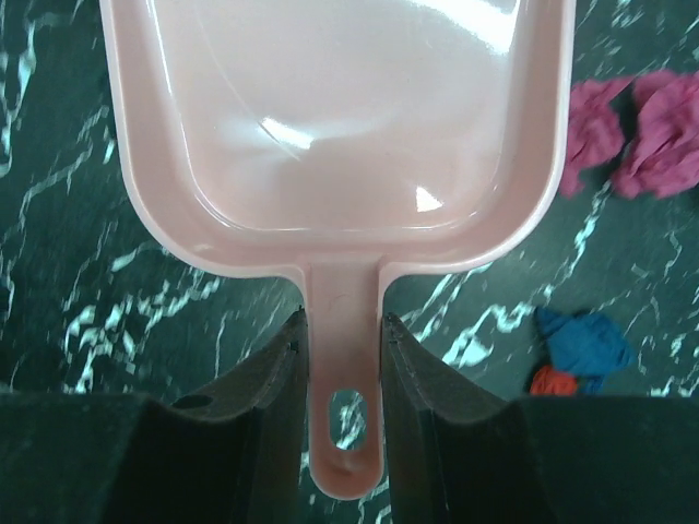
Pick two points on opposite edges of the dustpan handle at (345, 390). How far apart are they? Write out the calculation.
True size ≈ 7.7 cm
Endpoints: (341, 263), (349, 499)
Size in the image = √((349 - 341)² + (499 - 263)²) = 236 px
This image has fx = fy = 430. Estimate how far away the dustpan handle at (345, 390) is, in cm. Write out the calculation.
Depth = focal length · true size / size in the image = 430 · 7.7 / 236 = 14.0 cm
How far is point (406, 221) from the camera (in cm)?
15.5
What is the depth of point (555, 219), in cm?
26.0
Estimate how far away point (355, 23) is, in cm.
13.8
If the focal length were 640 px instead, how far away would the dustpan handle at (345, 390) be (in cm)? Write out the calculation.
Depth = focal length · true size / size in the image = 640 · 7.7 / 236 = 20.9 cm
